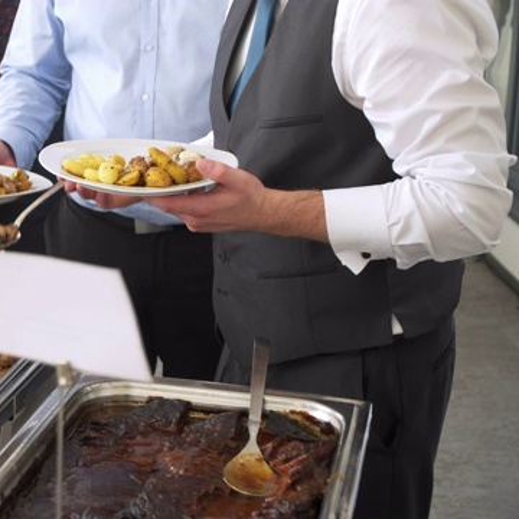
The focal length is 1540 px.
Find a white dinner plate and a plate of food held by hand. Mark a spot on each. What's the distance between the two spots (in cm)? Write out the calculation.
White dinner plate: pixel (127, 153), depth ≈ 227.6 cm
Plate of food held by hand: pixel (133, 165), depth ≈ 206.9 cm
Offset in the image plane ≈ 3.0 cm
Depth offset = 227.6 - 206.9 = 20.7 cm
Distance = √(offset in the image plane² + depth offset²) = √(3.0² + 20.7²) = 20.9 cm
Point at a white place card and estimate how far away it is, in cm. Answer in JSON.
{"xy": [49, 309], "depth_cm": 150.8}
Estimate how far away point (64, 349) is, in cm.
152.3
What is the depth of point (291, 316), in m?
2.097
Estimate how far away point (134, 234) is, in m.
2.561
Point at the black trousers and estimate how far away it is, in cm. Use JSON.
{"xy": [150, 283], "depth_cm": 257.5}
